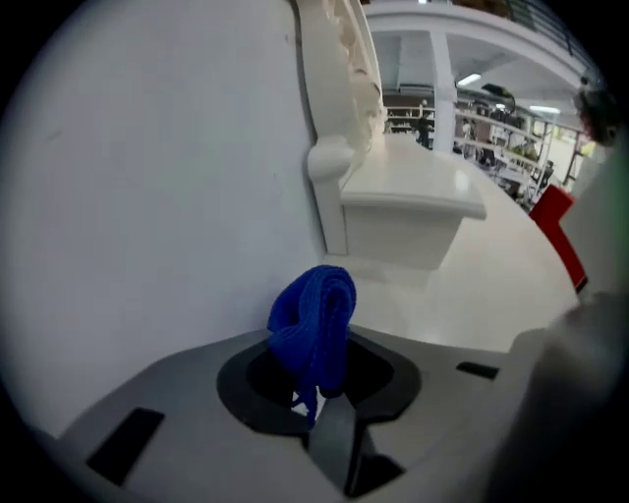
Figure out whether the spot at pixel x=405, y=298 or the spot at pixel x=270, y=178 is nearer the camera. The spot at pixel x=270, y=178 is closer to the camera.
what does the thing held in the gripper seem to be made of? soft fabric
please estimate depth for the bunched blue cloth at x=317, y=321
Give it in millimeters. I'd say 71mm.
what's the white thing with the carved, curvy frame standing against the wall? looks like part of a white dresser or vanity
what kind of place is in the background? a big indoor workspace with shelves
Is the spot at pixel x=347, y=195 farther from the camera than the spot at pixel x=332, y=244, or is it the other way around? The spot at pixel x=332, y=244.
